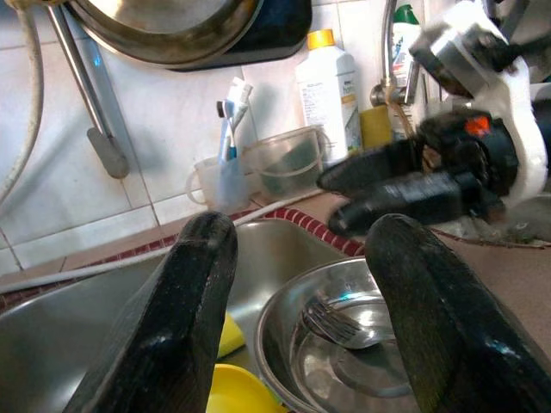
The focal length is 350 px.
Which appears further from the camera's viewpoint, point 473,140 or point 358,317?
point 358,317

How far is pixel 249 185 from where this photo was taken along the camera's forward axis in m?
0.524

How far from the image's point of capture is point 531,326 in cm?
21.1

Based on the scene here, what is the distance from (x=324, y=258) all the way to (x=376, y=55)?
1.431 ft

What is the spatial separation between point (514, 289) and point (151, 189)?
1.520 feet

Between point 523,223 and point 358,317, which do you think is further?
point 523,223

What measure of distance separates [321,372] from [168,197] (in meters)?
0.395

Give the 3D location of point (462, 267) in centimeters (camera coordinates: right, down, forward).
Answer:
(3.9, 1.3, 7.1)

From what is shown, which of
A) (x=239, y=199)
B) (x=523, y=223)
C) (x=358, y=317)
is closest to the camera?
(x=358, y=317)

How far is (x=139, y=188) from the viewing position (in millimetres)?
516

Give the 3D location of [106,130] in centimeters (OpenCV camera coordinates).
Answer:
(-22.5, -10.0, 45.3)

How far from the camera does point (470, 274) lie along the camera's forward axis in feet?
0.225

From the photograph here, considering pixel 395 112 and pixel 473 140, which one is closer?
pixel 473 140

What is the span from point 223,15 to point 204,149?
19.3cm

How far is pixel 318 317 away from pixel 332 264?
0.146 feet

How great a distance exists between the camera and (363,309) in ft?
0.823

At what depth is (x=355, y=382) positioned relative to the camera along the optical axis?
0.204m

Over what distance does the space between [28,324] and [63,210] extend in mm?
155

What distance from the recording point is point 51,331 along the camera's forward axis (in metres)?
0.413

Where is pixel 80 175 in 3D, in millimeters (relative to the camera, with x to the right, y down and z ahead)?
(-274, -43, 478)

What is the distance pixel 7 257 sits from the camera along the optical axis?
462mm

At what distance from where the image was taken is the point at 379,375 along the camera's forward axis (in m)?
0.205

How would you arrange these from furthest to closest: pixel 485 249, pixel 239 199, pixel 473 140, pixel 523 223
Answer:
1. pixel 523 223
2. pixel 239 199
3. pixel 485 249
4. pixel 473 140
